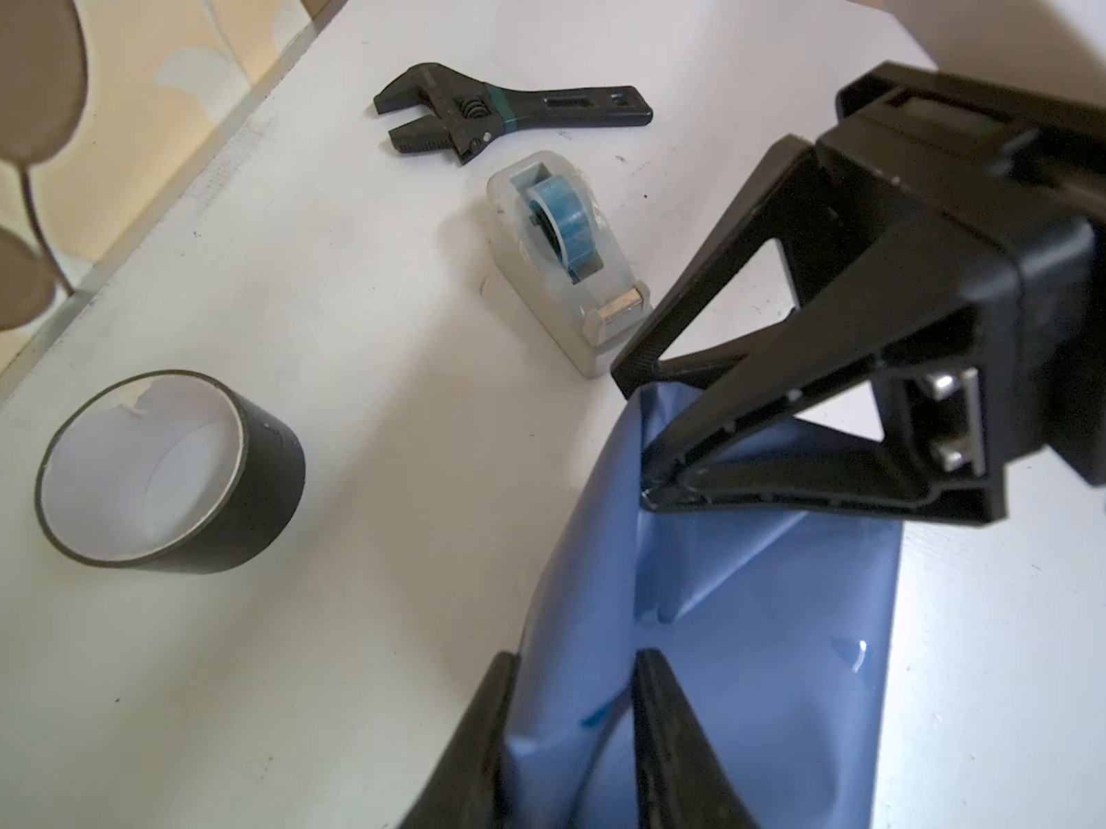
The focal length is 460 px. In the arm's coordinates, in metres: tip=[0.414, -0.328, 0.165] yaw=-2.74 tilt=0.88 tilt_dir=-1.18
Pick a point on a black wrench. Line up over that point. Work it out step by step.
Black wrench: at (509, 108)
Where the gripper would land: (579, 681)
Offset right in the picture ≈ -0.046 m
Offset up in the picture ≈ 0.328 m
Picture right, in the arm's axes = (cos(yaw), sin(yaw)) = (cos(-2.74), sin(-2.74)) = (-0.920, -0.391)
Picture up, in the arm's axes = (-sin(yaw), cos(yaw)) = (0.391, -0.920)
Move = offset right × picture right + offset up × picture up = -0.046 × (-0.920, -0.391) + 0.328 × (0.391, -0.920) = (0.171, -0.284) m
Goal = tip + move = (0.414, -0.328) + (0.171, -0.284) = (0.585, -0.612) m
Length of the move = √(0.171² + (-0.284)²) = 0.332 m
Lined up before the move (within 0.02 m)? 0.332 ≥ 0.02, so no
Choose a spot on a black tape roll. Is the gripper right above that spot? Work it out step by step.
Black tape roll: at (171, 474)
Where the gripper would land: (579, 681)
Offset right in the picture ≈ -0.215 m
Offset up in the picture ≈ 0.083 m
Picture right, in the arm's axes = (cos(yaw), sin(yaw)) = (cos(-2.74), sin(-2.74)) = (-0.920, -0.391)
Picture up, in the arm's axes = (-sin(yaw), cos(yaw)) = (0.391, -0.920)
Move = offset right × picture right + offset up × picture up = -0.215 × (-0.920, -0.391) + 0.083 × (0.391, -0.920) = (0.230, 0.008) m
Goal = tip + move = (0.414, -0.328) + (0.230, 0.008) = (0.644, -0.320) m
Length of the move = √(0.230² + 0.008²) = 0.230 m
Lined up (within 0.02 m)? 0.230 ≥ 0.02, so no
